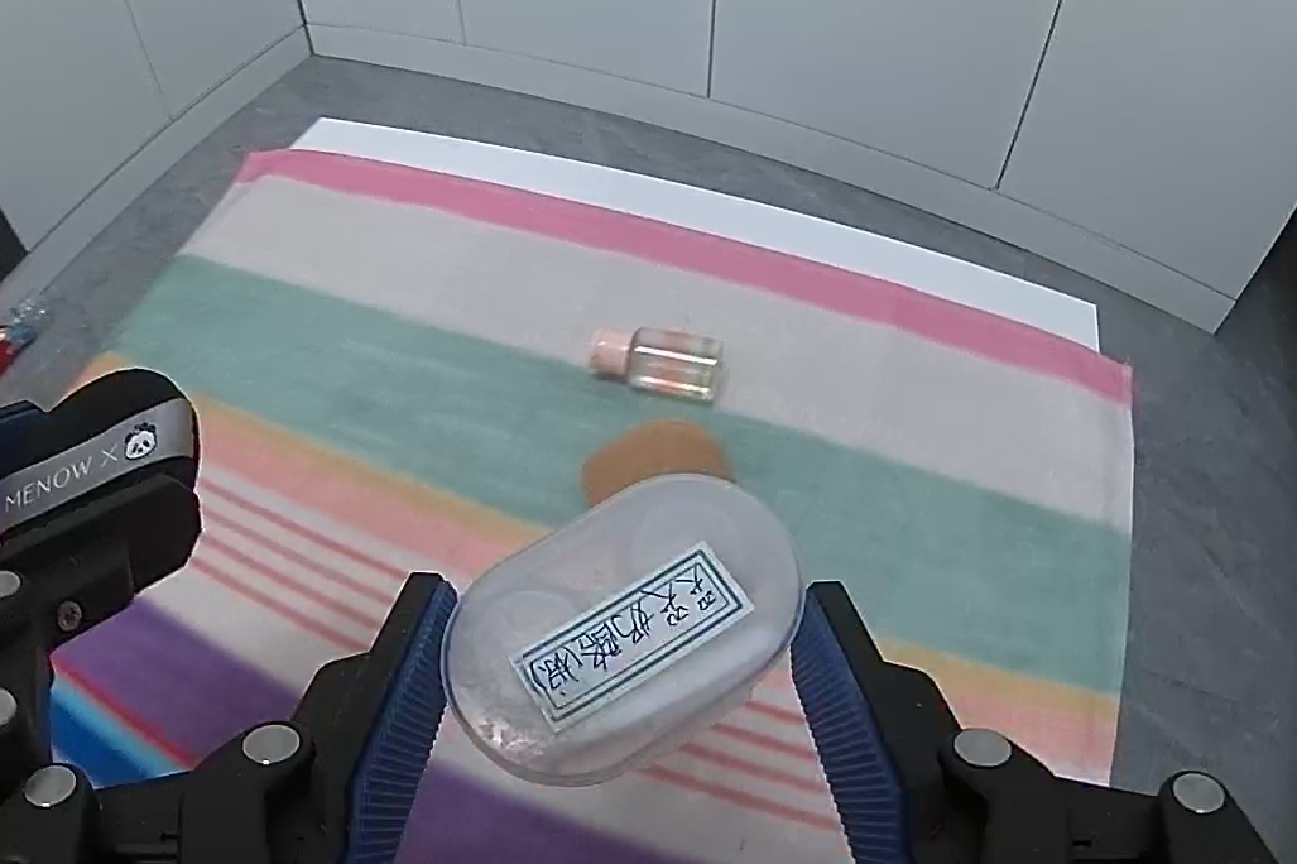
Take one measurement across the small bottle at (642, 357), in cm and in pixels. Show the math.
Real span ≈ 6.1 cm
Endpoints: (591, 347), (721, 373)
Span in pixels = √((721 - 591)² + (373 - 347)²) = 133 px
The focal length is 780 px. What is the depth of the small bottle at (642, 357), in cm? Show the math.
Depth = focal length × real span / span in pixels = 780 × 6.1 / 133 = 35.8 cm
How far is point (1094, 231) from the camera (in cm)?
98.5
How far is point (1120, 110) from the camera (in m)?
0.828
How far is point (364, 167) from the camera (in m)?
0.479
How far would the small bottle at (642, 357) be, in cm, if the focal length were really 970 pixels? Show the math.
Depth = focal length × real span / span in pixels = 970 × 6.1 / 133 = 44.5 cm
